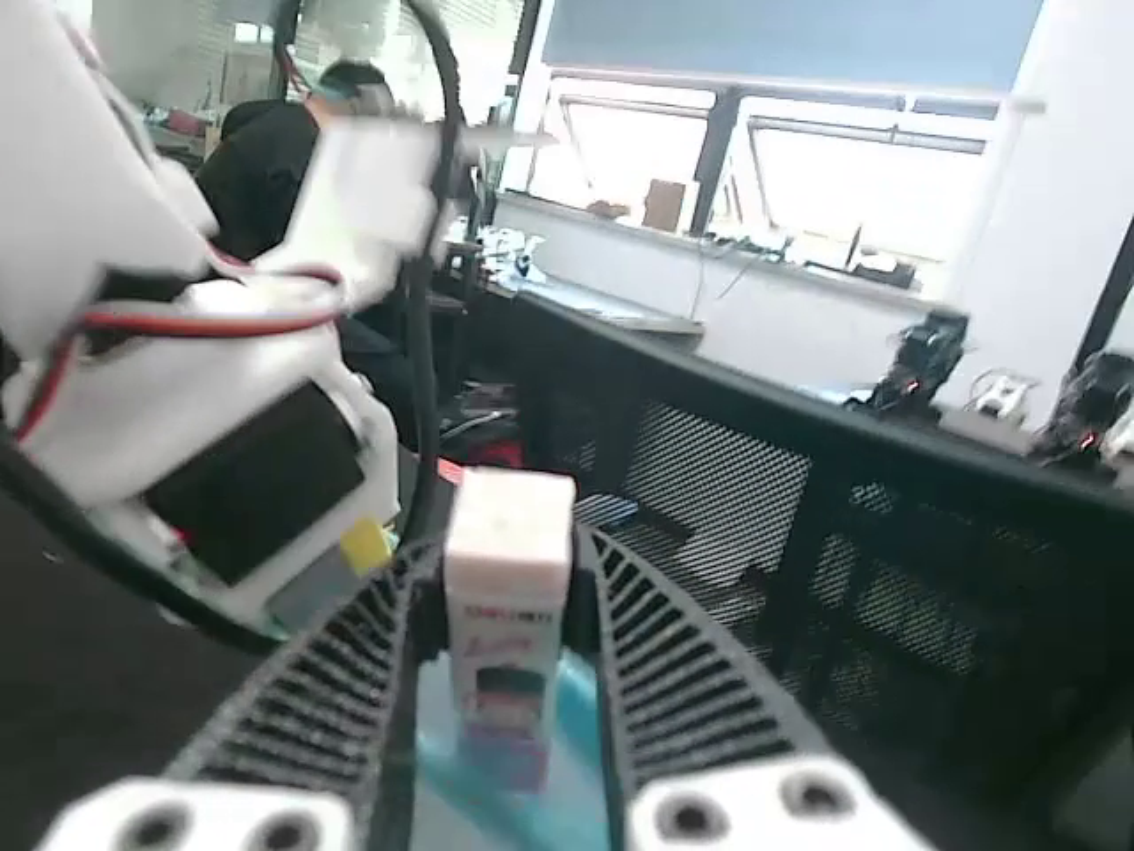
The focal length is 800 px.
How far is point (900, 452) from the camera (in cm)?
47.7
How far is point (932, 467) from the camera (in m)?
0.466
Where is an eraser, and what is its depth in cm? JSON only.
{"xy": [507, 605], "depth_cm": 12.1}
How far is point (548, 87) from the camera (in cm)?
312.4
